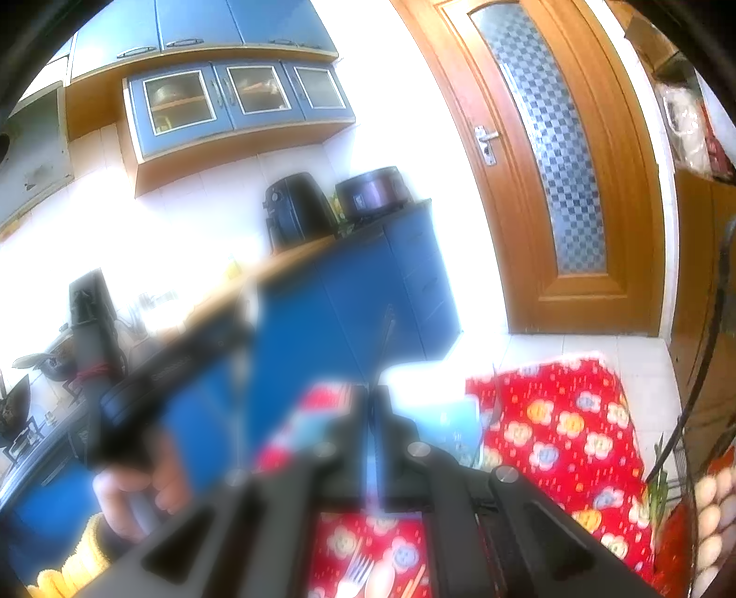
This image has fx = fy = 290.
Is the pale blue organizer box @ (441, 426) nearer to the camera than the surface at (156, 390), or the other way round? the surface at (156, 390)
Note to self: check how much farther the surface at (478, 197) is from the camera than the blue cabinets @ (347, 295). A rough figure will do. 10 inches
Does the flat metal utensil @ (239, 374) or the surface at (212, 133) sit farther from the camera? the surface at (212, 133)
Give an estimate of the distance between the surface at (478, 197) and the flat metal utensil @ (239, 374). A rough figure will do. 50 inches
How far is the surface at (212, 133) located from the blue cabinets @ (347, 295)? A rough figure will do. 30 inches
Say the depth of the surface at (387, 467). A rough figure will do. 3 inches
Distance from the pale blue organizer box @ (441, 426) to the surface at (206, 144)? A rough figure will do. 43 inches
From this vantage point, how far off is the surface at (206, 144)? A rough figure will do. 31 inches
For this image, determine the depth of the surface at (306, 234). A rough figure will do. 40 inches
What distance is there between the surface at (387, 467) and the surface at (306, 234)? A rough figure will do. 40 inches
